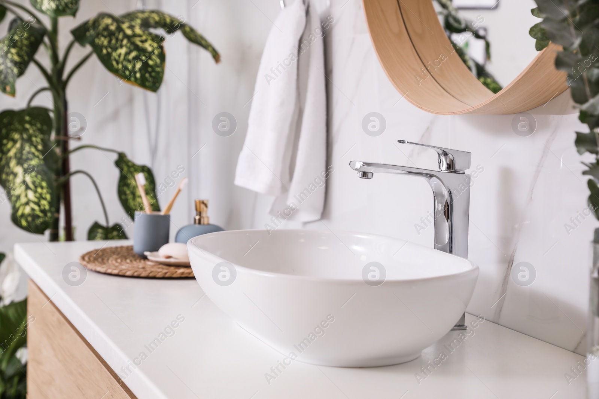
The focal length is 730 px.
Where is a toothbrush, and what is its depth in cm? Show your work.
Location: (142, 192)
Edges: (138, 173), (148, 213)
Size in pixels = sqrt((148 - 138)^2 + (213 - 173)^2) = 41 px
Physical size ≈ 10.0 cm
Depth = focal length * physical size / size in pixels = 730 * 10.0 / 41 = 178.0 cm
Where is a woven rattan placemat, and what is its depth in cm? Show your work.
Location: (129, 264)
Edges: (79, 257), (193, 275)
Size in pixels = sqrt((193 - 79)^2 + (275 - 257)^2) = 115 px
Physical size ≈ 25.7 cm
Depth = focal length * physical size / size in pixels = 730 * 25.7 / 115 = 163.1 cm
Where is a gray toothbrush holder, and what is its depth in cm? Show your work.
Location: (150, 232)
Edges: (138, 255), (159, 213)
Size in pixels = sqrt((159 - 138)^2 + (255 - 213)^2) = 47 px
Physical size ≈ 11.0 cm
Depth = focal length * physical size / size in pixels = 730 * 11.0 / 47 = 170.9 cm
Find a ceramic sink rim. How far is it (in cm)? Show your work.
Location: (322, 279)
Edges: (187, 248), (477, 269)
Size in pixels = sqrt((477 - 187)^2 + (269 - 248)^2) = 291 px
Physical size ≈ 44.4 cm
Depth = focal length * physical size / size in pixels = 730 * 44.4 / 291 = 111.4 cm
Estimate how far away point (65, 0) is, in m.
2.052
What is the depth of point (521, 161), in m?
1.255
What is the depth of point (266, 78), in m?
1.708
